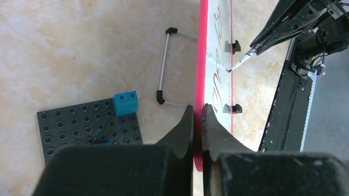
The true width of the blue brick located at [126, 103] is 1.4 inches.
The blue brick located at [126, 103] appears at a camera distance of 11.8 inches.
